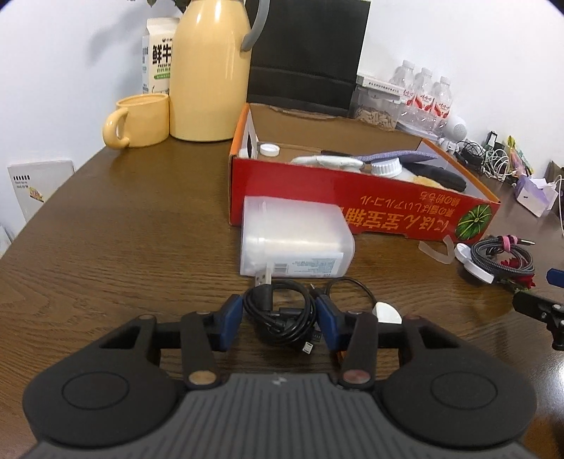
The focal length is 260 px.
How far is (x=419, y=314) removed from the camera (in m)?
0.191

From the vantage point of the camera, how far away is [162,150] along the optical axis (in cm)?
37.1

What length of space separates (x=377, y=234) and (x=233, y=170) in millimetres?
162

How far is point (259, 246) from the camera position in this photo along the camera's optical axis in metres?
0.177

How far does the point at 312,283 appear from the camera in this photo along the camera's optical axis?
0.666ft

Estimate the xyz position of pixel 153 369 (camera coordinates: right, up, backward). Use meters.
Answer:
(-0.034, -0.035, -0.058)

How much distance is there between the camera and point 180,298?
0.176m

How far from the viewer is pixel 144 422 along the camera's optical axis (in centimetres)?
3.9

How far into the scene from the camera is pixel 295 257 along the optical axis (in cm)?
18.4

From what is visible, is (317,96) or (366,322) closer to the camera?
(366,322)

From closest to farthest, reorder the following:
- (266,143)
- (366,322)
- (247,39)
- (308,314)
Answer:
(366,322), (308,314), (247,39), (266,143)

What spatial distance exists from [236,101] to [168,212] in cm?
24.5

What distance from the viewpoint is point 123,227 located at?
22.4 cm

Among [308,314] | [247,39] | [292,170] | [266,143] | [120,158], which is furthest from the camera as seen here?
[266,143]

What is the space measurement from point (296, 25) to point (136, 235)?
48.9 centimetres

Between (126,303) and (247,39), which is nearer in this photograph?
(126,303)

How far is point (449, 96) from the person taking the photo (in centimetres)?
53.9

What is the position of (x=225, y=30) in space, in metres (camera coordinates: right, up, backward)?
(-0.082, 0.307, -0.301)

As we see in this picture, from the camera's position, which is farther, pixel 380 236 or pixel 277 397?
pixel 380 236

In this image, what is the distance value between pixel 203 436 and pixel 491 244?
13.68 inches

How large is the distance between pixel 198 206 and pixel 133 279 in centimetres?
11.1

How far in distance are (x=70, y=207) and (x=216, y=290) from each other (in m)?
0.217

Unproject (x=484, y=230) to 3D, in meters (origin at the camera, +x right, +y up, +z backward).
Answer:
(0.268, 0.007, -0.270)
